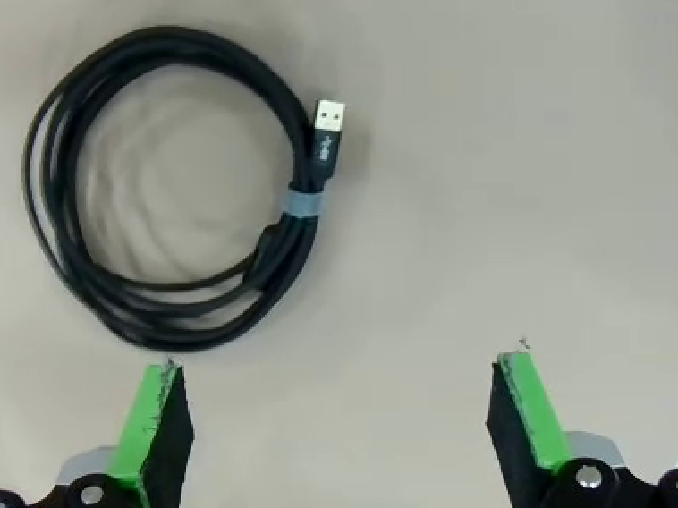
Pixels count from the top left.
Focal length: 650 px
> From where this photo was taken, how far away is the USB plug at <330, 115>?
about 27.8 centimeters
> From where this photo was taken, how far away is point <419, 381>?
about 32.3 centimeters
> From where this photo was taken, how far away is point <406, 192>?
about 30.1 centimeters
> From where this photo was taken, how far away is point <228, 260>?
about 31.9 centimeters
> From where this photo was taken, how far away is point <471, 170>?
about 29.5 centimeters
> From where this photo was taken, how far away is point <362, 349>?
about 32.2 centimeters
